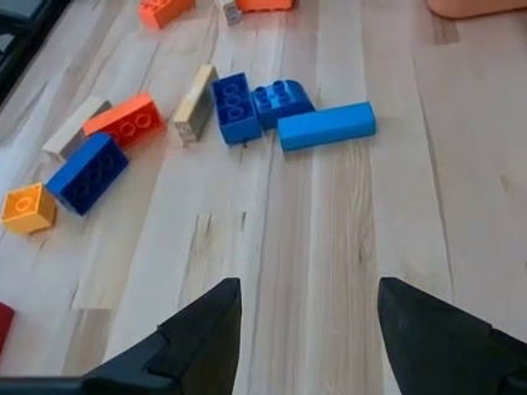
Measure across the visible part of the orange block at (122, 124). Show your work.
Physical span ≈ 3.4 cm
Edges: (114, 108), (132, 143)
Span in pixels = √((132 - 114)² + (143 - 108)²) = 39 px
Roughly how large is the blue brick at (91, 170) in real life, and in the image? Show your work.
Physical span ≈ 6.5 cm
Edges: (61, 203), (115, 144)
Span in pixels = √((115 - 61)² + (203 - 144)²) = 80 px
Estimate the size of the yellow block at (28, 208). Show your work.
Physical span ≈ 3.9 cm
Edges: (28, 186), (28, 232)
Span in pixels = 232 - 186 = 46 px
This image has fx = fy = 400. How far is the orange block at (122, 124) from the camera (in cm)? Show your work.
Depth = focal length · physical span / span in pixels = 400 · 3.4 / 39 = 34.9 cm
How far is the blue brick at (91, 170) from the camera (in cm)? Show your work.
Depth = focal length · physical span / span in pixels = 400 · 6.5 / 80 = 32.5 cm
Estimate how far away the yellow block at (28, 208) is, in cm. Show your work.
Depth = focal length · physical span / span in pixels = 400 · 3.9 / 46 = 33.9 cm
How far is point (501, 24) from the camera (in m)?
0.37
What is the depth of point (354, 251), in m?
0.27
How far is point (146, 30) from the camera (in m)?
0.48
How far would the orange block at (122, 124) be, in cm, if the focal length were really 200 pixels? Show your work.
Depth = focal length · physical span / span in pixels = 200 · 3.4 / 39 = 17.4 cm
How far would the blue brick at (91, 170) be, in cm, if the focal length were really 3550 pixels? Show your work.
Depth = focal length · physical span / span in pixels = 3550 · 6.5 / 80 = 288.4 cm
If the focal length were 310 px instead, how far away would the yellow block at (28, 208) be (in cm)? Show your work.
Depth = focal length · physical span / span in pixels = 310 · 3.9 / 46 = 26.3 cm
